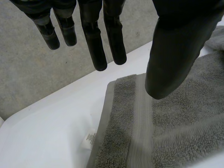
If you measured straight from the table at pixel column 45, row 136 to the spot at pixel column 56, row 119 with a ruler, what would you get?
2.6 inches

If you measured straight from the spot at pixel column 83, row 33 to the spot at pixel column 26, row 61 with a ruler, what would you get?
11.1 inches

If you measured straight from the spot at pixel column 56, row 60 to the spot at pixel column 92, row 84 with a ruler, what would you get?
9.1 inches

